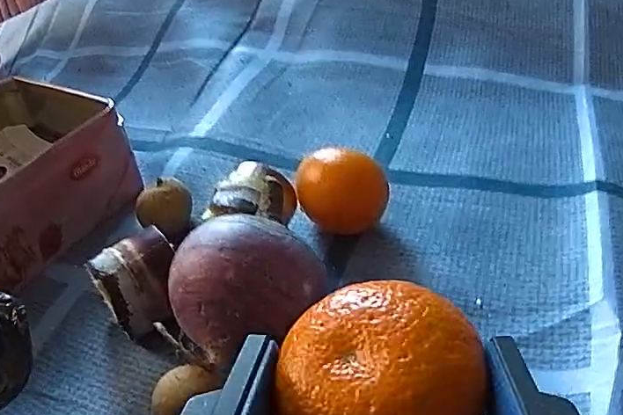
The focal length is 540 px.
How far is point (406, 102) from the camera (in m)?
0.305
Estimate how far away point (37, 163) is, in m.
0.201
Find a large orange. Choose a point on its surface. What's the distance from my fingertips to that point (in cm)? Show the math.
Where the fingertips would meet: pixel (380, 358), depth ≈ 12.9 cm
Large orange: pixel (381, 371), depth ≈ 9.7 cm
Forward = object depth - fingertip depth = 9.7 - 12.9 = -3.2 cm
Right of the fingertips ≈ 0.0 cm
Down from the fingertips ≈ -0.7 cm
Distance = √(forward² + right² + down²) = √((-3.2)² + 0.0² + (-0.7)²) = 3.3 cm
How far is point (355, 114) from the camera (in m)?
0.300
